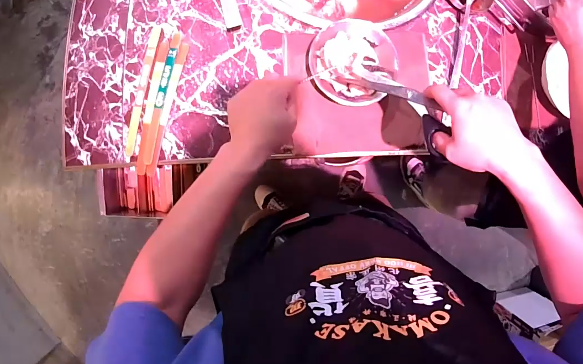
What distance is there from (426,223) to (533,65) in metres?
0.938

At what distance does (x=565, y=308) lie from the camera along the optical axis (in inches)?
10.90

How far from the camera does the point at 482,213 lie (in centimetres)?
68.7

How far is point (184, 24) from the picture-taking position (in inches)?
22.82

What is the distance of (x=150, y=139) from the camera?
1.946 feet

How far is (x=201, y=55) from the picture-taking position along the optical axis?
1.924 feet

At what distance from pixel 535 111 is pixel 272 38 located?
1.922ft

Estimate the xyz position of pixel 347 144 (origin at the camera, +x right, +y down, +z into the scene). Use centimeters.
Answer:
(9.9, -6.7, 59.6)

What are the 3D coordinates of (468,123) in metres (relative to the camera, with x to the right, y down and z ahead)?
(0.188, -0.061, 0.324)

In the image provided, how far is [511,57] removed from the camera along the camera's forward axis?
586mm

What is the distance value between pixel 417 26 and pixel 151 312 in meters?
0.650

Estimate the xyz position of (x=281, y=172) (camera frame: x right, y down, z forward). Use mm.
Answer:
(-41, -38, 1404)

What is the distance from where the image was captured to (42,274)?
4.596 feet

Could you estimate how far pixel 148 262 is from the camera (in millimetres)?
346

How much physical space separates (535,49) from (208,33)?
0.709 meters

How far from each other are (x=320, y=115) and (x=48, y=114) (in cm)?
160.4

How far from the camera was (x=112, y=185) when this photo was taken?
2.465ft
